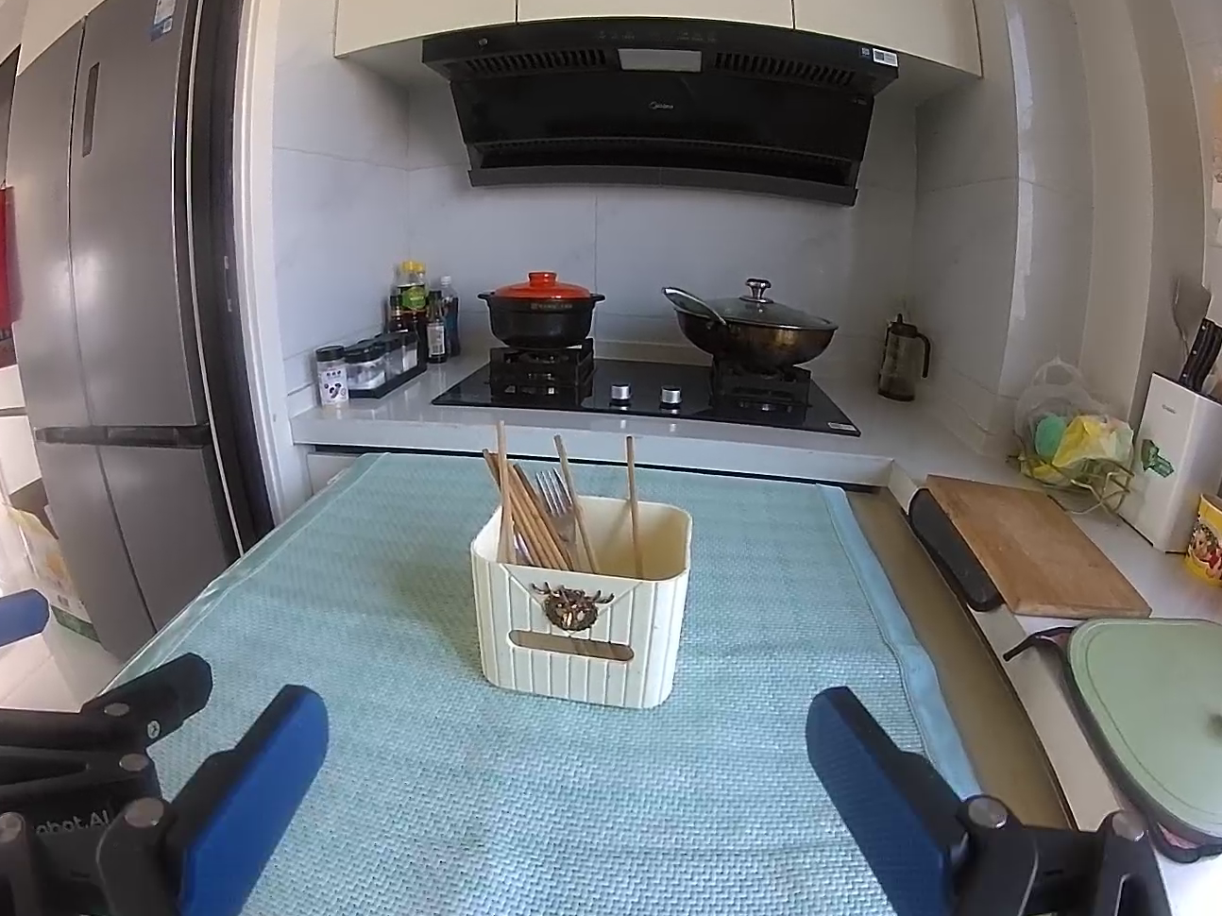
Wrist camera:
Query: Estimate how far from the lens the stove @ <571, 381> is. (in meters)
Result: Depth: 1.089m.
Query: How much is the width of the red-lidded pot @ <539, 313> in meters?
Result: Best guess: 0.201m.
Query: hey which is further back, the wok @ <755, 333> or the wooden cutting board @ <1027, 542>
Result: My answer is the wok.
